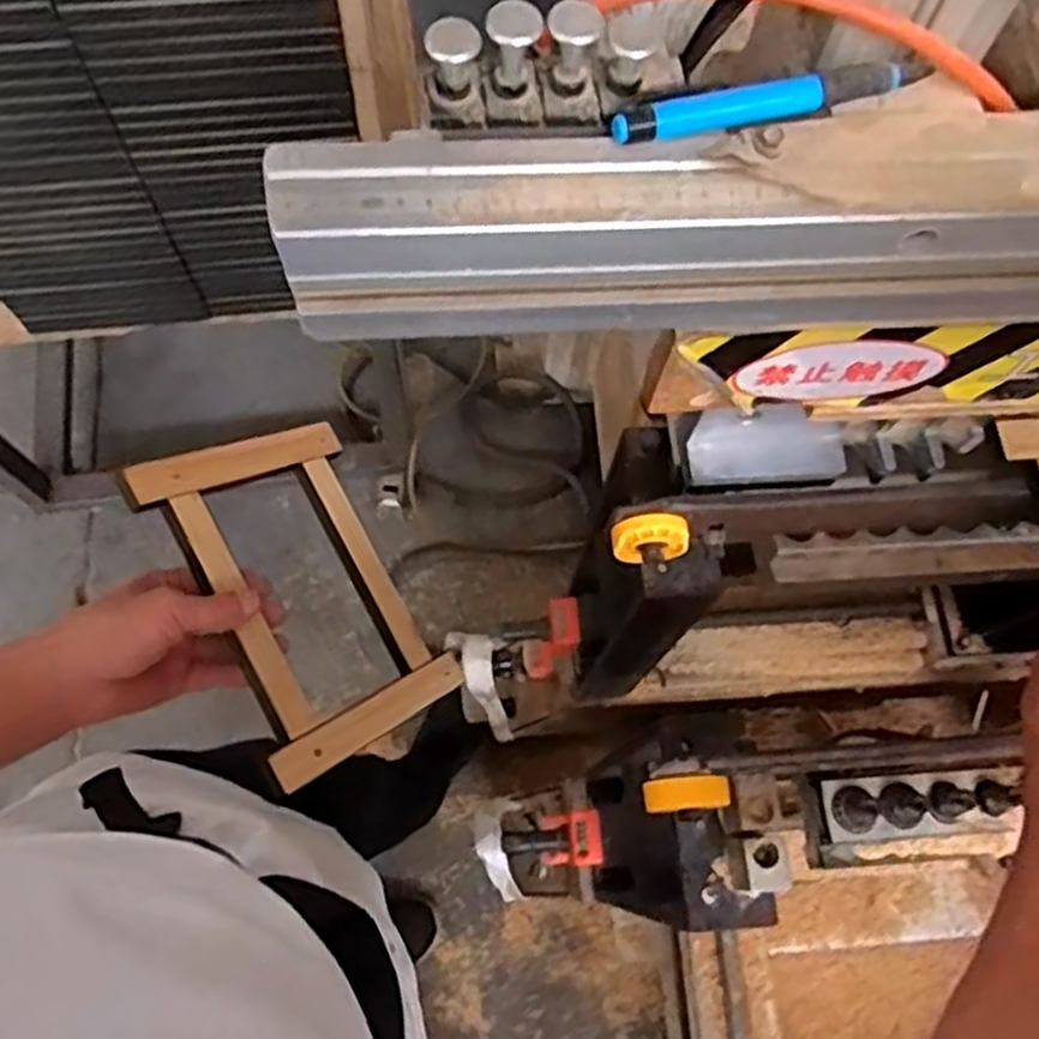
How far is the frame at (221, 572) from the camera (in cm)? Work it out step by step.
Edge pixels: (218, 445), (379, 739)
Physical size across the line of sight ≈ 24.5 cm
Size in the image = √((379 - 218)² + (739 - 445)²) = 335 px
Focal length ≈ 880 px
Depth = focal length × physical size / size in the image = 880 × 24.5 / 335 = 64.4 cm
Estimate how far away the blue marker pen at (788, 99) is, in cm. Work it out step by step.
Edge pixels: (608, 130), (926, 75)
Physical size across the line of sight ≈ 11.8 cm
Size in the image = √((926 - 608)² + (130 - 75)²) = 323 px
Depth = focal length × physical size / size in the image = 880 × 11.8 / 323 = 32.1 cm
